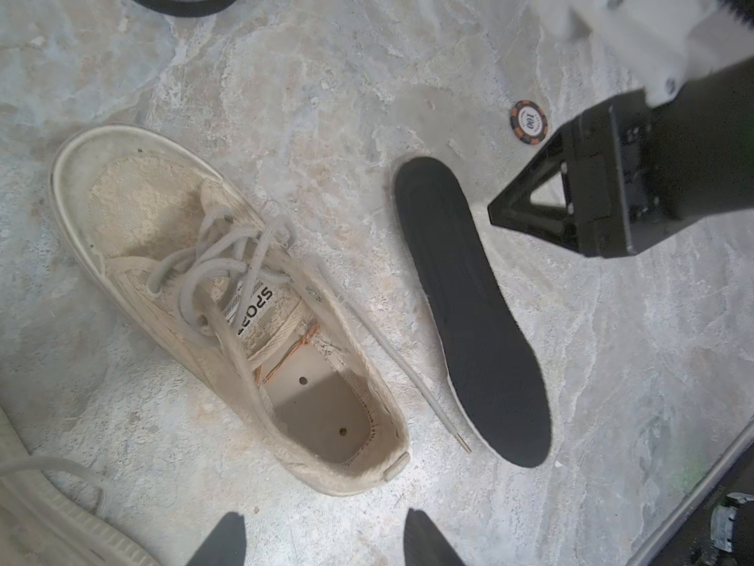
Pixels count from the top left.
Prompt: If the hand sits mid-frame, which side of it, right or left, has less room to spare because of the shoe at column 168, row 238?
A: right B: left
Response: B

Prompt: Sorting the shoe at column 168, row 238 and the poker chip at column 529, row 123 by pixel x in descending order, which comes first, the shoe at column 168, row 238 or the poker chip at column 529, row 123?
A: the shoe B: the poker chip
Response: B

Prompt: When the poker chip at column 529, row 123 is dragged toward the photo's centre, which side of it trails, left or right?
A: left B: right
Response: B

